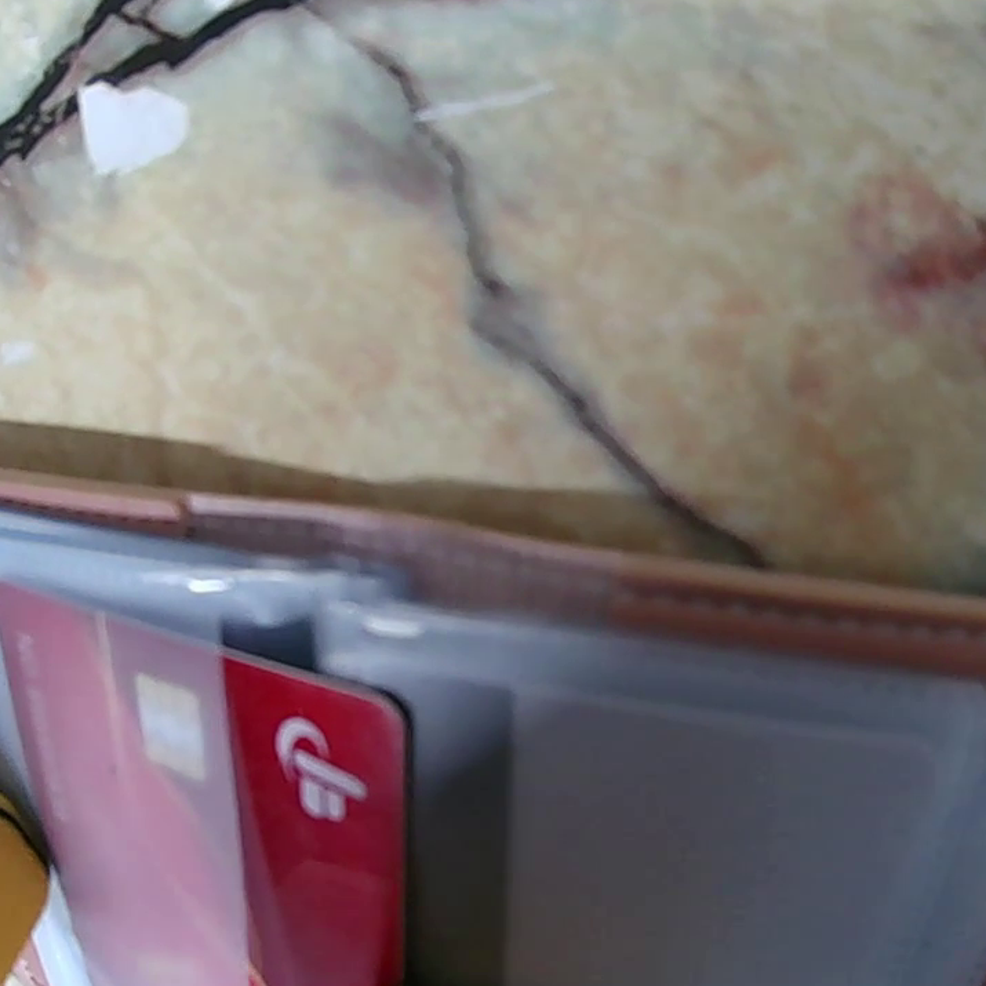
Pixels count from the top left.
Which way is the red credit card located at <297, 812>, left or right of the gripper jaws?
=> left
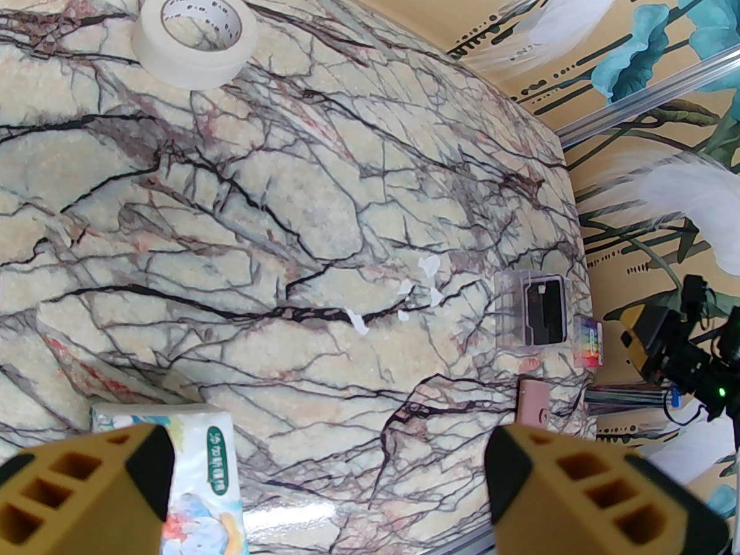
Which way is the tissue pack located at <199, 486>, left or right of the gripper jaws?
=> left
